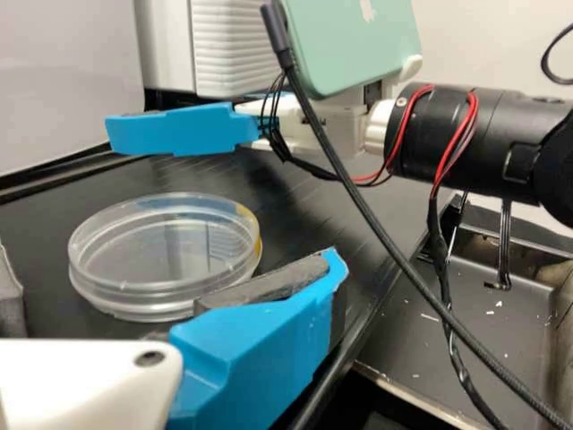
Question: From the camera's viewpoint, is the petri dish near 160,286 closer in than the surface at 155,18? Write 1 for yes and 0 for no.
Answer: 1

Question: From the camera's viewpoint, is the surface at 473,184 closer in than the surface at 277,141? Write 1 for yes and 0 for no.
Answer: 1

Question: From the camera's viewpoint, is the surface at 188,243 closer in than the surface at 158,20? Write 1 for yes and 0 for no.
Answer: 1

Question: From the camera's viewpoint, is the surface at 557,176 closer in than the surface at 388,72? Write 1 for yes and 0 for no.
Answer: 1

Question: In the actual world, the petri dish near 160,286 is how far from the surface at 388,72?
Answer: That's roughly 18.0 cm.

Question: Now find how far the surface at 158,20 is from the surface at 188,243.
Answer: approx 33.3 cm

